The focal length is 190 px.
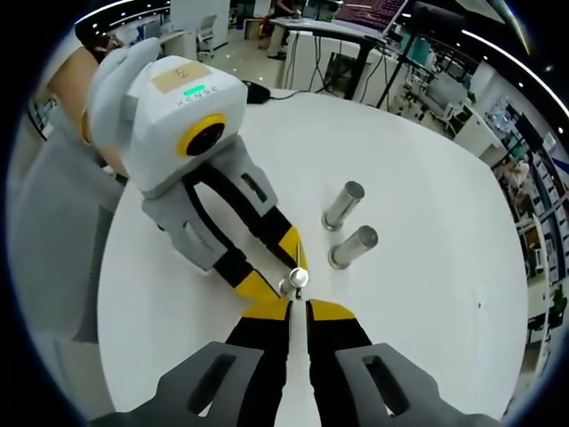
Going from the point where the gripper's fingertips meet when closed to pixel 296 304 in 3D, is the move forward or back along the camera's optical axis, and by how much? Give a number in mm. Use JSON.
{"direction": "forward", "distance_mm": 42}

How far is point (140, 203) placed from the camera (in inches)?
7.28

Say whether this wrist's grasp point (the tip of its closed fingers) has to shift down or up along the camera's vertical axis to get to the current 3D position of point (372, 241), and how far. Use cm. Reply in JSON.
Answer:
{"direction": "up", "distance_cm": 4.3}

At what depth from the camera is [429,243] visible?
225 mm

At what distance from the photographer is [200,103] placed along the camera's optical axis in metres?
0.056

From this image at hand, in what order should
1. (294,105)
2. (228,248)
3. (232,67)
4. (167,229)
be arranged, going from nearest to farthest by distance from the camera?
1. (167,229)
2. (228,248)
3. (294,105)
4. (232,67)

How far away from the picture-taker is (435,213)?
254mm

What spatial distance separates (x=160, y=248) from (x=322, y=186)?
0.683 feet

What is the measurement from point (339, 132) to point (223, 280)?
0.942 feet

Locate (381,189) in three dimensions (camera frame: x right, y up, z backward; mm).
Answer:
(130, 42, -253)

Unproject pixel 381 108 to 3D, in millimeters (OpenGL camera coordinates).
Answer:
(960, 1179, -1631)

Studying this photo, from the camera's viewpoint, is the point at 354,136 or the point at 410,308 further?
the point at 354,136

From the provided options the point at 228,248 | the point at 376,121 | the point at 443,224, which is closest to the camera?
the point at 228,248

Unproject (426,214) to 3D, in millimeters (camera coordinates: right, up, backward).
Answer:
(214, 5, -249)

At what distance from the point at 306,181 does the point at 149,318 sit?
0.245m

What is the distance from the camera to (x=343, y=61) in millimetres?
1581

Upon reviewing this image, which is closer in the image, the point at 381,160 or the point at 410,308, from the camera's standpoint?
the point at 410,308

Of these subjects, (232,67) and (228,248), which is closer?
(228,248)

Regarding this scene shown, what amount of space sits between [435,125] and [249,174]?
3.619 metres

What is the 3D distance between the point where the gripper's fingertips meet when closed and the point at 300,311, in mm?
48

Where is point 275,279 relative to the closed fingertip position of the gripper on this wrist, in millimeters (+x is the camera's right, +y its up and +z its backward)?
(-21, 2, -50)

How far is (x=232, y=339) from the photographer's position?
0.063 meters

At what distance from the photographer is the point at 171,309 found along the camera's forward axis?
142mm

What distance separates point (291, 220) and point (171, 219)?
0.131 m

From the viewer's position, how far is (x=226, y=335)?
0.469 ft

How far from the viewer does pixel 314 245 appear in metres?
0.198

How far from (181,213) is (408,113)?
3036 millimetres
